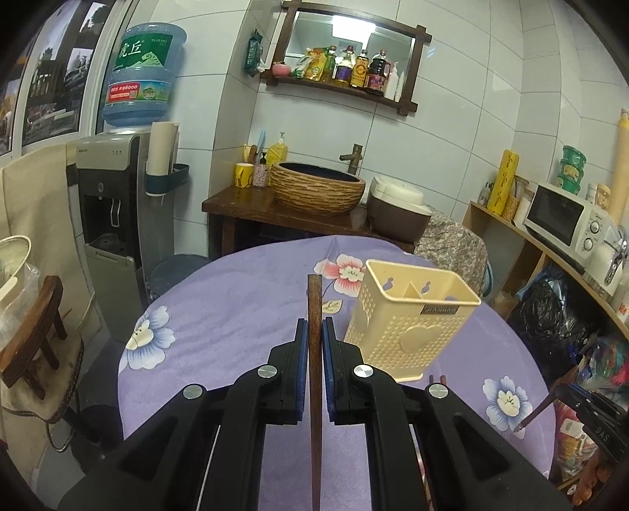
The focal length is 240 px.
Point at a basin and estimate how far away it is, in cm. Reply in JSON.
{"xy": [319, 190], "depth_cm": 78.8}
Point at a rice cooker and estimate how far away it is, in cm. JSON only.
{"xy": [398, 213], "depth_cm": 75.4}
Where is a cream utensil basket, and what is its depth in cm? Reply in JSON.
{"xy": [409, 311], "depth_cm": 22.3}
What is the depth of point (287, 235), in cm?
110.1
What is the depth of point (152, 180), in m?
0.59
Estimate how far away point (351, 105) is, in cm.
99.1
